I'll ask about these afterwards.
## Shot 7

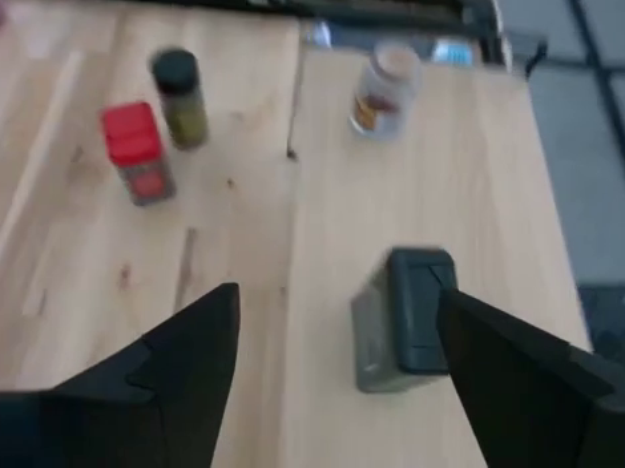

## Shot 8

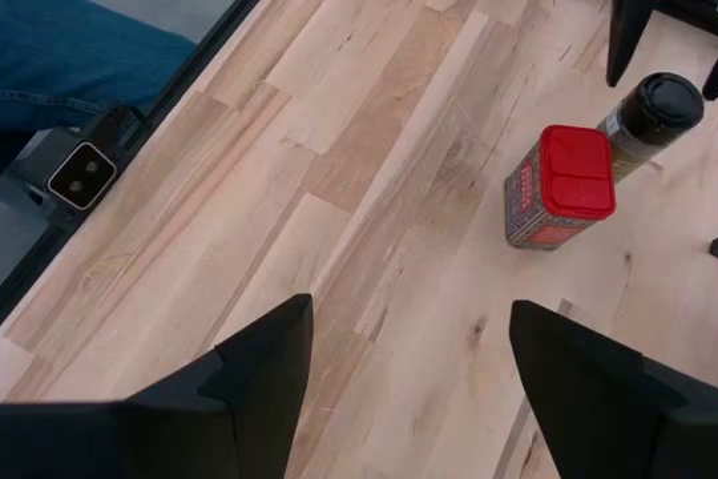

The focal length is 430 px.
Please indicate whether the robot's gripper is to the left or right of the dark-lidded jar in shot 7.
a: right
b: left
a
